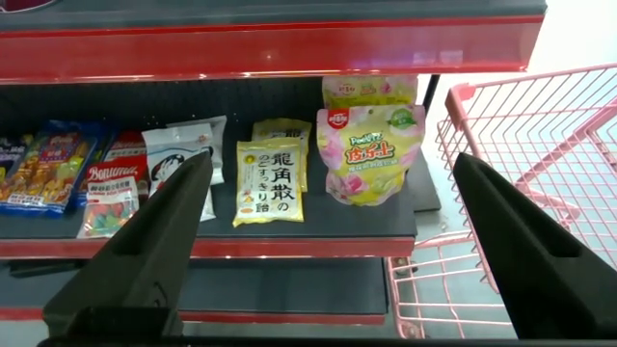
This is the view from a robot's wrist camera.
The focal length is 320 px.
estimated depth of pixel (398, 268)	91.0 cm.
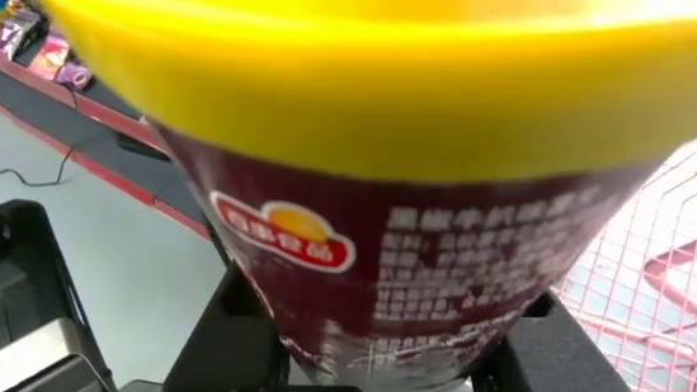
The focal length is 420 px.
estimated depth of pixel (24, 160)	154.9 cm.
